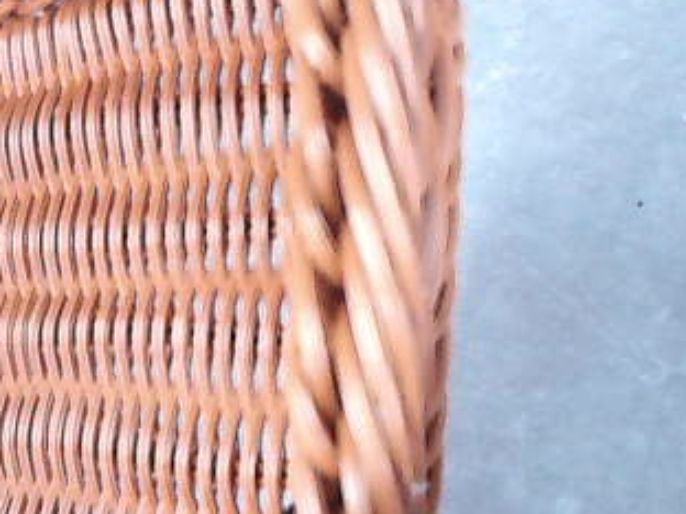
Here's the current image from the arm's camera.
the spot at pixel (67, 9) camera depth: 0.25 m
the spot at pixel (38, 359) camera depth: 0.24 m
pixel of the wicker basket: (84, 365)
